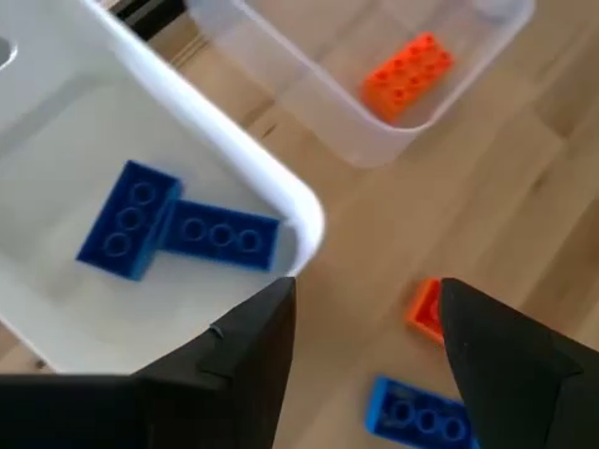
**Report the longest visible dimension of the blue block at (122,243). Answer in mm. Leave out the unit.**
62

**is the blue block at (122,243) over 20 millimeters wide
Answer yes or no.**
Yes.

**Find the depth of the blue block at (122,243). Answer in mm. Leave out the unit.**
227

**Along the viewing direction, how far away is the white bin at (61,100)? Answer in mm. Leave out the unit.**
256

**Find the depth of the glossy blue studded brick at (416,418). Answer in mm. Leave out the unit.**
235

